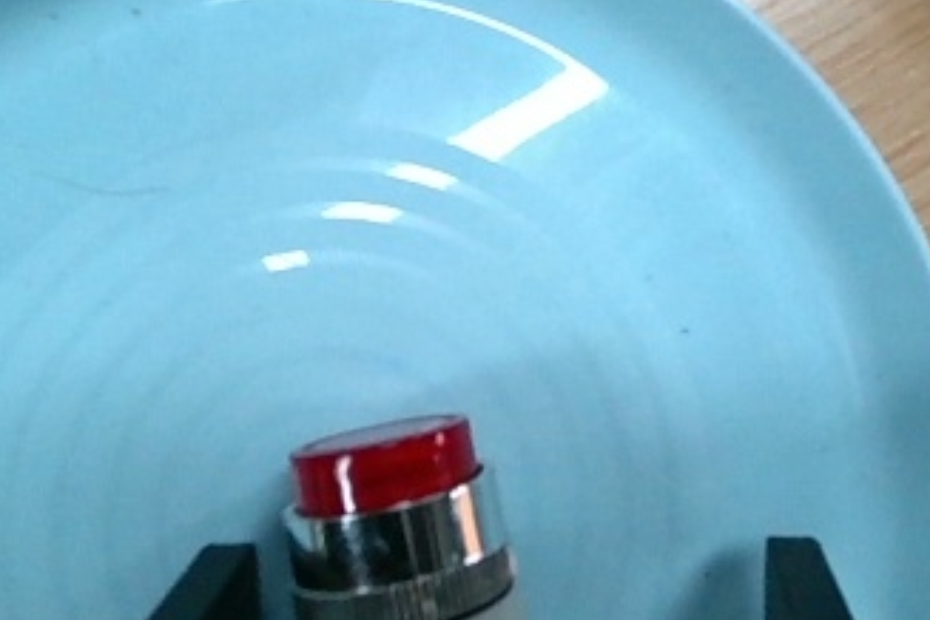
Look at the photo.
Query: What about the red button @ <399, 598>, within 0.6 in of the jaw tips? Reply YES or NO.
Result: NO
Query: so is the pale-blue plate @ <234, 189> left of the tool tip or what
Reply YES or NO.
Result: YES
